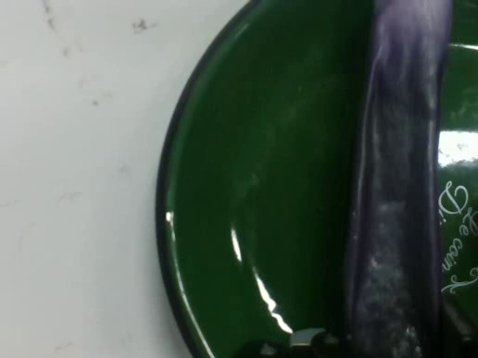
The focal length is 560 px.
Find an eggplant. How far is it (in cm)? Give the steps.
Location: (394, 252)
Edges: (352, 202), (436, 204)
Size in pixels = √((436 − 352)² + (204 − 202)²) = 84 px
Physical size ≈ 2.7 cm
Distance = focal length × physical size / size in pixels = 560 × 2.7 / 84 = 18.0 cm
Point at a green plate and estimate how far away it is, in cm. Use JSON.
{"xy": [254, 190], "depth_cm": 22.5}
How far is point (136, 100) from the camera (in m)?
0.236
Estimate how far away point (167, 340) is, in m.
0.223
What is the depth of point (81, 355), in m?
0.223
